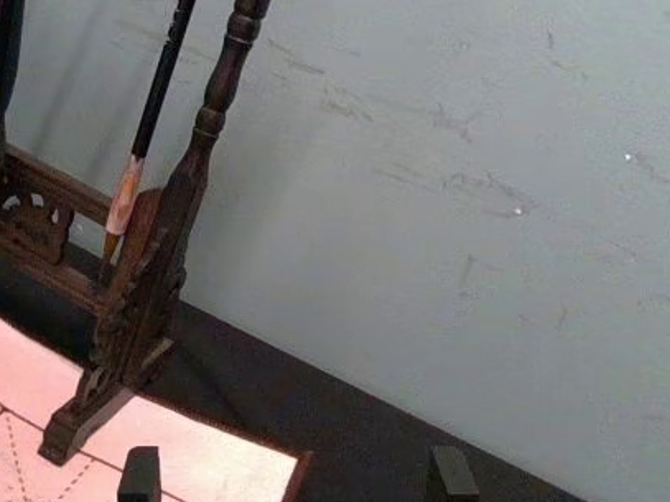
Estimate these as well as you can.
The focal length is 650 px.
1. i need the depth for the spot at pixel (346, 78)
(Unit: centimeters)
Maybe 38.5 cm.
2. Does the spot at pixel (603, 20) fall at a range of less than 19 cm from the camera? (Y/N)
N
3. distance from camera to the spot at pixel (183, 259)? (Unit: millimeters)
I'd say 311 mm.
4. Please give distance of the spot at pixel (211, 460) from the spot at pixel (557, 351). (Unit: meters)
That's roughly 0.221 m.
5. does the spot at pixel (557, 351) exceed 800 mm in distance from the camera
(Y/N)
N
